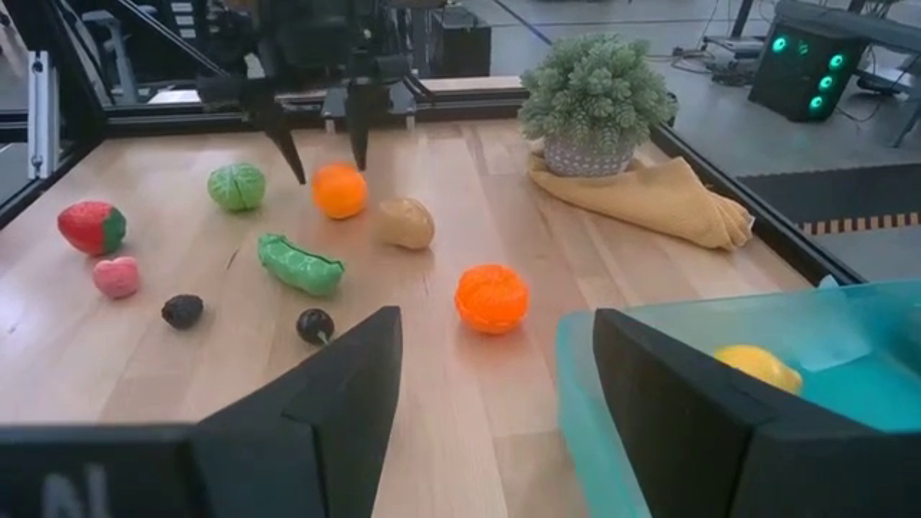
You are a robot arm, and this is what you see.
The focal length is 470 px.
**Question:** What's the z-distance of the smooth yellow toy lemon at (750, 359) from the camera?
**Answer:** Roughly 26.6cm from the viewpoint.

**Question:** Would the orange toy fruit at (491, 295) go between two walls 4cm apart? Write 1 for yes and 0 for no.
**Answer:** 0

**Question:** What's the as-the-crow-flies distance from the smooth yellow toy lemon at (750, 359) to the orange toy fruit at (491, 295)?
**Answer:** About 15.9cm.

